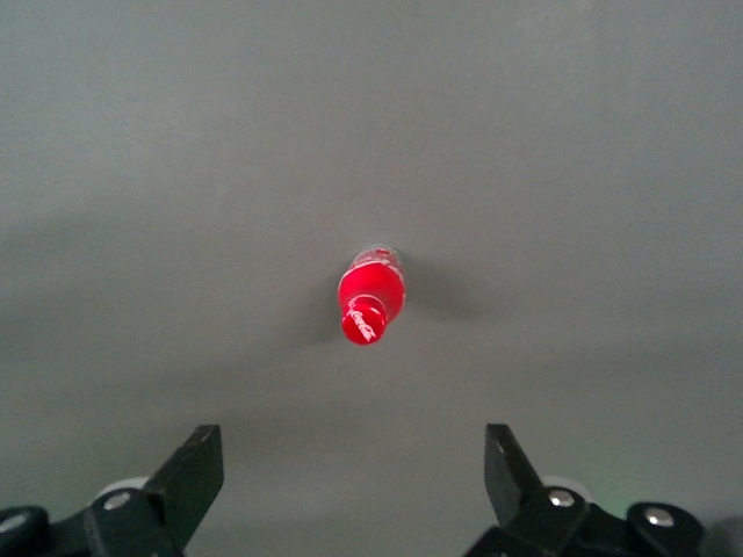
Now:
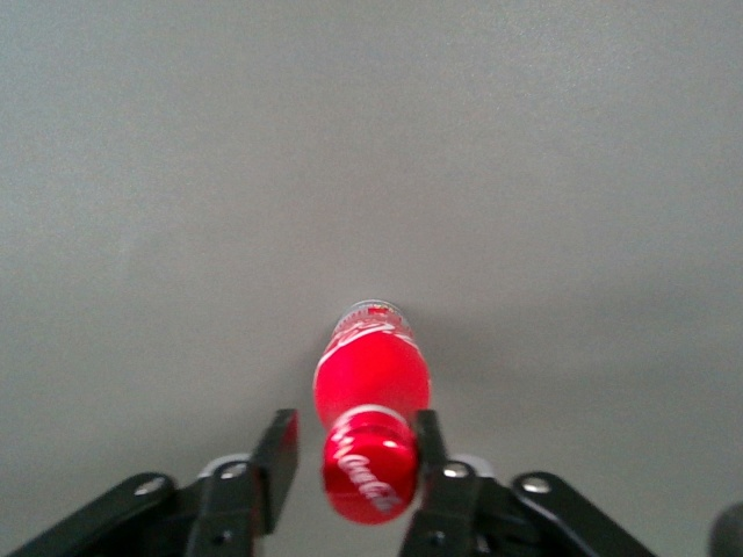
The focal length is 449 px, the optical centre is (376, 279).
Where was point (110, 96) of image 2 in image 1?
[220, 89]
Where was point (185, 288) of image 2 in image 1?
[257, 222]
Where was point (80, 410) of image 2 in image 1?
[184, 293]
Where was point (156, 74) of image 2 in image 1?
[251, 76]
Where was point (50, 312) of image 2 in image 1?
[170, 228]
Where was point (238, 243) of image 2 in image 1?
[295, 196]
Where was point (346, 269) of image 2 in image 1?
[364, 222]
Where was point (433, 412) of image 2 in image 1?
on the gripper
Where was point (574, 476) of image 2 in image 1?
[500, 378]
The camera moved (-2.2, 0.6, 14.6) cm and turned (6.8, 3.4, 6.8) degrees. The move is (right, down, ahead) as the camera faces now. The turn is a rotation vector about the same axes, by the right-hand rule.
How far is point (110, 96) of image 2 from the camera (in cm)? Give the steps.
Same point in image 1: (220, 89)
Lens distortion: small
With the camera's turn undone = (220, 89) rotated by (-6.8, -3.4, -6.8) degrees = (178, 166)
Shift in y = 166 - 96 = 70 px
Pixels from centre = 166 - 279 = -113 px
Depth = (focal length · move down - pixels from centre · move ahead) / shift = (449 · 0.6 - (-113) · 14.6) / 70 = (269.4 - (-1649.8)) / 70 = 1919.2 / 70 = 27.4 cm
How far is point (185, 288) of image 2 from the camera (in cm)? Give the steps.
Same point in image 1: (257, 222)
Lens distortion: small
With the camera's turn undone = (257, 222) rotated by (-6.8, -3.4, -6.8) degrees = (226, 291)
Shift in x = 226 - 185 = 41 px
Pixels from centre = 226 - 376 = -150 px
Depth = (focal length · move right - pixels from centre · move ahead) / shift = (449 · (-2.2) - (-150) · 14.6) / 41 = (-987.8 - (-2190)) / 41 = 1202.2 / 41 = 29.3 cm
